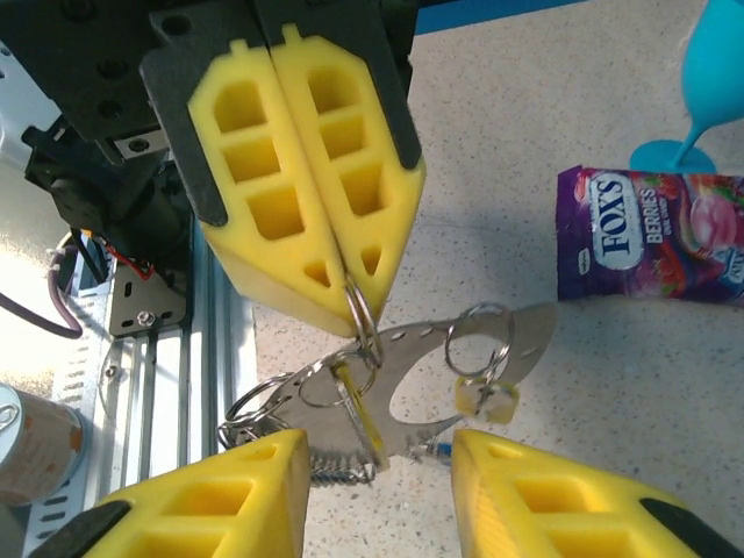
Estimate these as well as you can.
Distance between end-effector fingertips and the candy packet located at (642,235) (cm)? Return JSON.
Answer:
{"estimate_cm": 34.7}
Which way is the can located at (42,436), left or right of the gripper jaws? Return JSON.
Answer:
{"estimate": "left"}
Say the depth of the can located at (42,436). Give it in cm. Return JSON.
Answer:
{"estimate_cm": 30.6}
